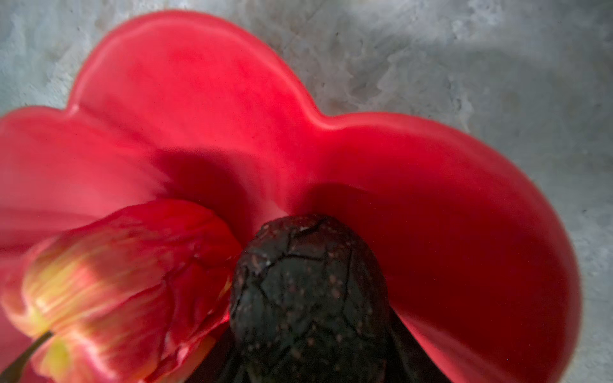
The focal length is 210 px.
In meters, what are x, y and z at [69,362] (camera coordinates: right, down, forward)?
(-0.070, 0.046, 0.061)

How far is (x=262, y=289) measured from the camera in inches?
2.41

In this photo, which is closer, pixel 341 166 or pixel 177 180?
pixel 341 166

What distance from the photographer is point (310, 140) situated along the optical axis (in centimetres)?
6.3

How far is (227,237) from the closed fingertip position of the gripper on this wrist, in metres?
0.049

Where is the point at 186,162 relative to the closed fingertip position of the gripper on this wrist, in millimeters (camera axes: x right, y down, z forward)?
(-56, -61, 1)

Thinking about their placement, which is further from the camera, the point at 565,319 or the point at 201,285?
the point at 201,285

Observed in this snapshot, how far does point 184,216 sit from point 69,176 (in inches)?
2.21

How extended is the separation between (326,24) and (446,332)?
0.417ft

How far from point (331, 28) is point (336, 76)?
0.019 m

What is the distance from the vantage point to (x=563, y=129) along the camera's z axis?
0.086 metres

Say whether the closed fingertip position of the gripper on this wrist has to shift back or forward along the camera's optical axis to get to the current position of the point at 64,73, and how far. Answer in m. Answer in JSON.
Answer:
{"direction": "forward", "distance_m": 0.037}

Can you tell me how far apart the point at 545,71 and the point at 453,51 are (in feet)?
0.113

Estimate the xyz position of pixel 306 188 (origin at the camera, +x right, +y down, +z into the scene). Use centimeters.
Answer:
(-0.3, 0.0, 8.9)

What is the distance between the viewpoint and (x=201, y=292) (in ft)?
0.264

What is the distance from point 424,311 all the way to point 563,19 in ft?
0.378

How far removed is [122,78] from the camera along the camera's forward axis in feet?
0.220

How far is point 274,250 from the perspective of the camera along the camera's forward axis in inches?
2.54

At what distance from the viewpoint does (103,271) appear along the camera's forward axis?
2.40 inches

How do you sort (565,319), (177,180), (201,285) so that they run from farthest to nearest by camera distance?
(177,180)
(201,285)
(565,319)

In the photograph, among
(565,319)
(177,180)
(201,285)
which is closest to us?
(565,319)

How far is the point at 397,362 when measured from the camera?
60 millimetres

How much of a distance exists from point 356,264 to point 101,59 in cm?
9.6

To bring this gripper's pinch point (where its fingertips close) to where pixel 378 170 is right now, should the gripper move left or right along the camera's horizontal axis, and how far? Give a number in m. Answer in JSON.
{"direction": "right", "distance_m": 0.019}

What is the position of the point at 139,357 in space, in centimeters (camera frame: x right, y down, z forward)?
(-5.2, 4.7, 6.4)

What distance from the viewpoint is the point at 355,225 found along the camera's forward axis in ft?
0.283
